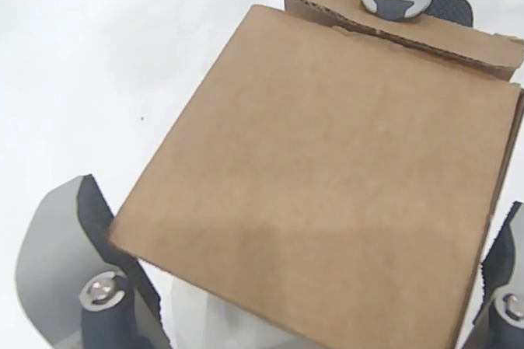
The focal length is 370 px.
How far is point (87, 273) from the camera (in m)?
0.082
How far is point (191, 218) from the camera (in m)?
0.093
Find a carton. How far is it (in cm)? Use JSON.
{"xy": [326, 191], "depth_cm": 9.5}
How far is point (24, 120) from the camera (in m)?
0.200
